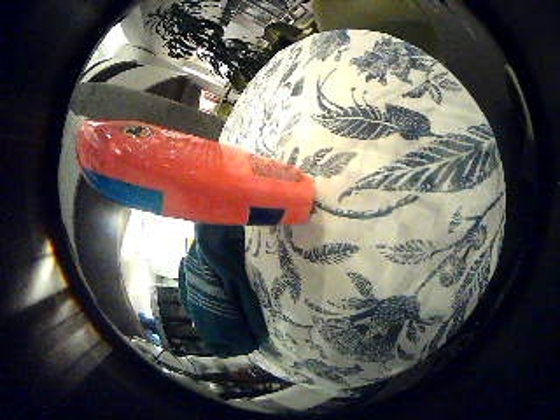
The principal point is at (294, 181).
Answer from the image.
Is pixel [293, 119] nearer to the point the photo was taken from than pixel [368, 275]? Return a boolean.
false
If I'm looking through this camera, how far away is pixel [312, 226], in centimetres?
10.7 centimetres
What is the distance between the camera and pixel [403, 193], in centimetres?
6.4 centimetres
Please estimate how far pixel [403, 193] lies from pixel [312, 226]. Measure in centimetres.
7.3 centimetres
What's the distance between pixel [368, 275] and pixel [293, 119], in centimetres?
17.4 centimetres
